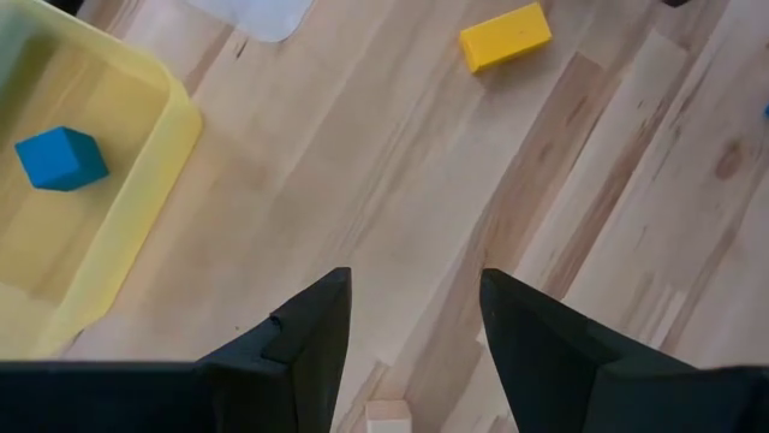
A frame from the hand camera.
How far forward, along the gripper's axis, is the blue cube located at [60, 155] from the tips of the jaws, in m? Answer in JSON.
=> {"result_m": 0.136}
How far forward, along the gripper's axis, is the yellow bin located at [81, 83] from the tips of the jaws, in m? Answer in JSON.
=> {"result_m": 0.184}
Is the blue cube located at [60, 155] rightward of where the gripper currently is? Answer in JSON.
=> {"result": false}
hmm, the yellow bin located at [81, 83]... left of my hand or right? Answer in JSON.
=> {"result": "left"}
